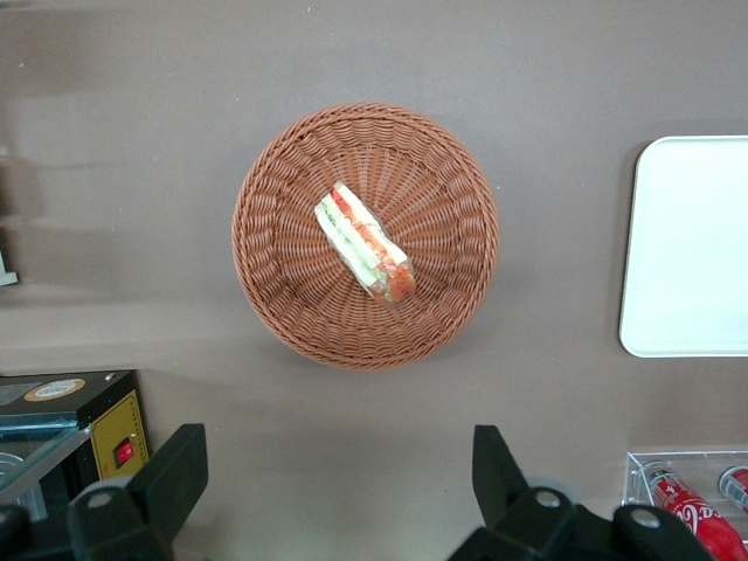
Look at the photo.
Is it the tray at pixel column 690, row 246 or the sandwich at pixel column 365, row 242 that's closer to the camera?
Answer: the sandwich
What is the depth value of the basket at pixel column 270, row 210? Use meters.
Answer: 0.527 meters
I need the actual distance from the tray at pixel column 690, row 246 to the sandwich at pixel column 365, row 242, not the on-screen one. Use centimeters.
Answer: 40.0 centimeters
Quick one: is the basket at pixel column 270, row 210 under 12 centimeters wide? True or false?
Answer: false
